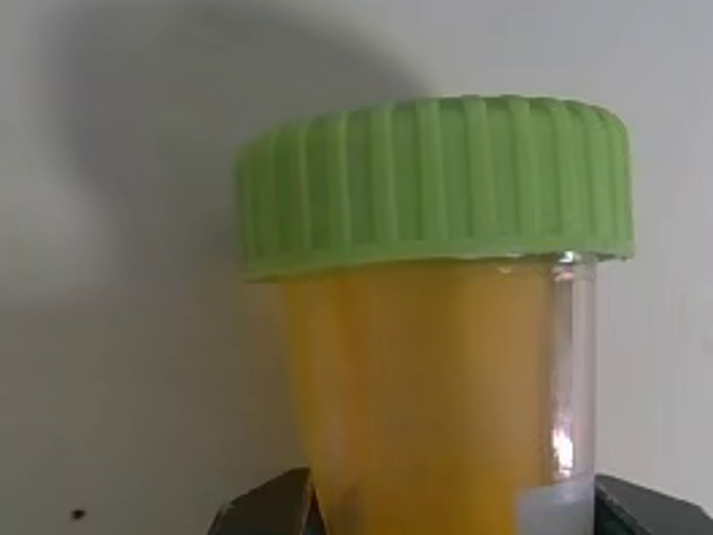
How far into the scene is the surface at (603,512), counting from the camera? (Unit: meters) approx. 0.087 m
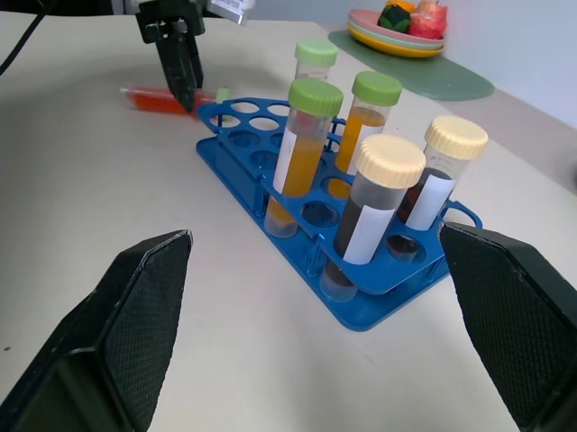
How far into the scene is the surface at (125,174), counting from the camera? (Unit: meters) approx. 0.313 m
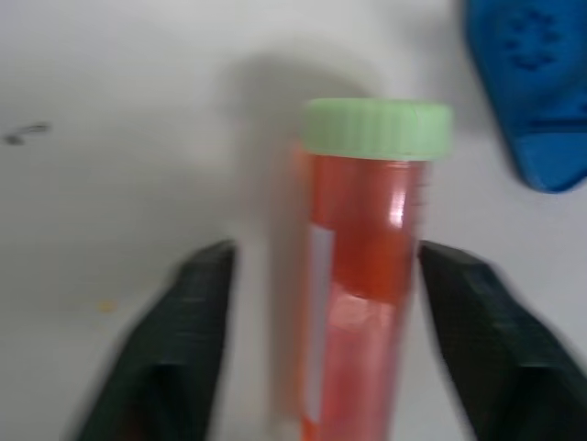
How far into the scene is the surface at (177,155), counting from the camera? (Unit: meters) approx. 0.094 m
